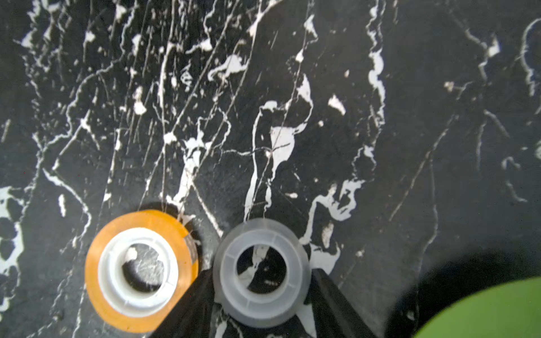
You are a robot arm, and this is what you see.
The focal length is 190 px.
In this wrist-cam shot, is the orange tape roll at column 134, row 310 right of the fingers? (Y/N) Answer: N.
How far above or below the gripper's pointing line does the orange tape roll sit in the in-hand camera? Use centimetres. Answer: 1.2 centimeters down.
